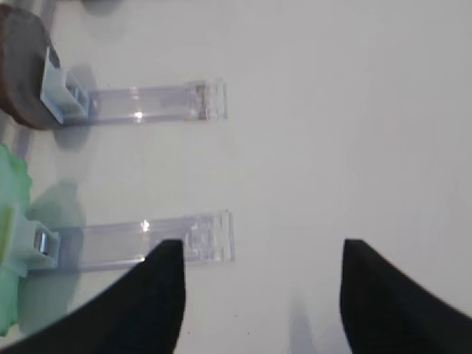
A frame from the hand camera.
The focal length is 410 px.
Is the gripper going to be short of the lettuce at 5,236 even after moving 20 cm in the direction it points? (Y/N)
N
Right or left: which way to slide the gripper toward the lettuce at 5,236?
left
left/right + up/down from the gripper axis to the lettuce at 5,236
16.5 cm to the left / 6.3 cm down
